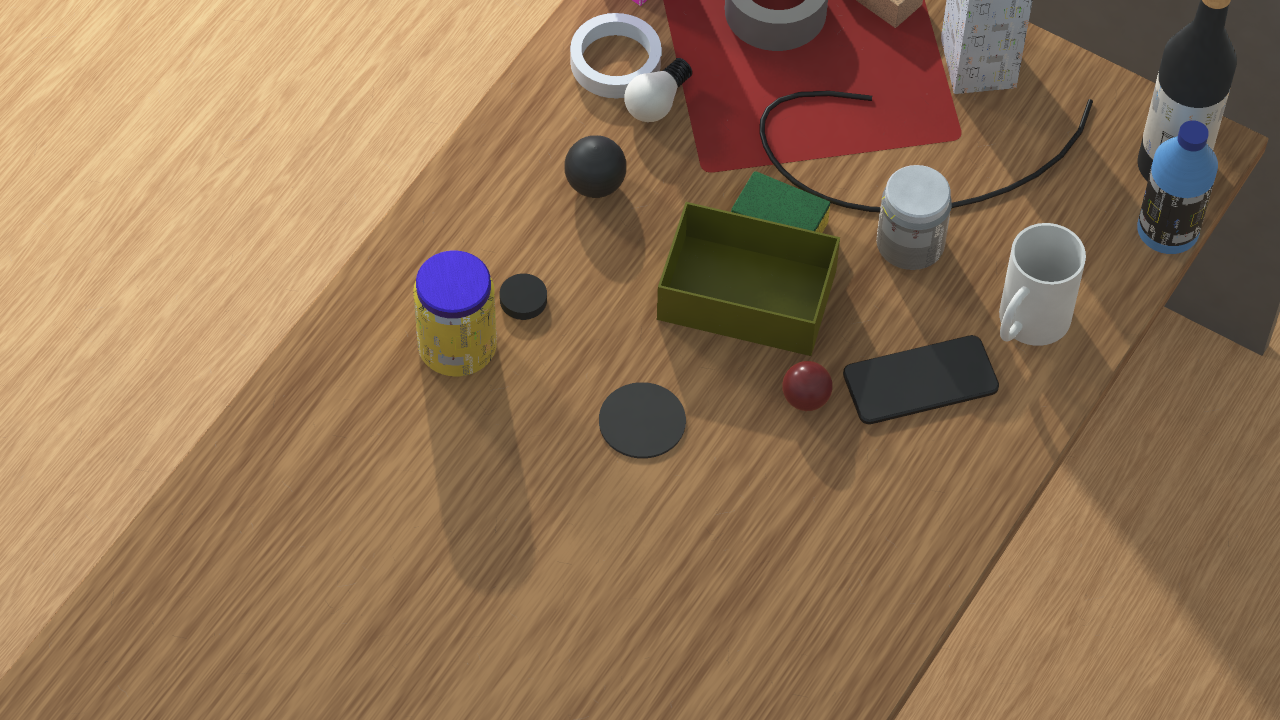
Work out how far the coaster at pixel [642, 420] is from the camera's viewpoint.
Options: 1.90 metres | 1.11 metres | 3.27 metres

3.27 metres

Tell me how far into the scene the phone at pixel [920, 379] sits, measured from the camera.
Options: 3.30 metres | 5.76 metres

3.30 metres

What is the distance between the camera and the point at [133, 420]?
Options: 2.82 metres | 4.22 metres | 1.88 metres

4.22 metres

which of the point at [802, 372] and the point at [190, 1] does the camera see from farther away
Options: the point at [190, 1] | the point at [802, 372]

the point at [190, 1]

